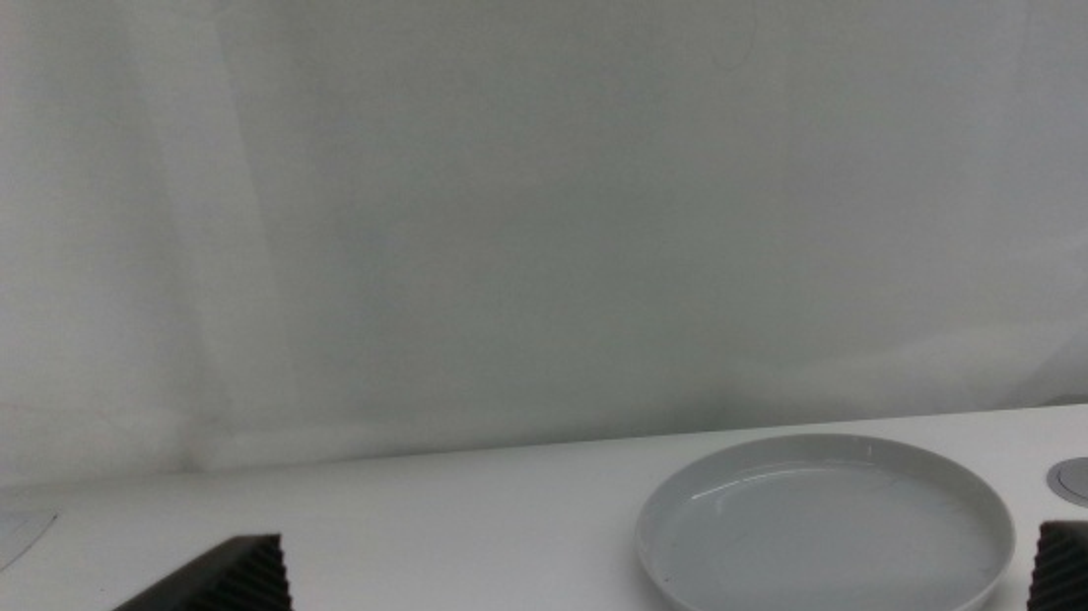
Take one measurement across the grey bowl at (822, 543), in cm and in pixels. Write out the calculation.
Actual size ≈ 18.3 cm
Edges: (637, 547), (1014, 547)
Size in pixels = 1014 - 637 = 377 px
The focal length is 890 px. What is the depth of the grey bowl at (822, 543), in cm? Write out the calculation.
Depth = focal length * actual size / size in pixels = 890 * 18.3 / 377 = 43.2 cm
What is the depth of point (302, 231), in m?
0.574
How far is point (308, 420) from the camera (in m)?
0.629
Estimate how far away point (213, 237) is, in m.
0.576
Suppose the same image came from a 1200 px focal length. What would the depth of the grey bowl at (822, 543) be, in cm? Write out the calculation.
Depth = focal length * actual size / size in pixels = 1200 * 18.3 / 377 = 58.2 cm
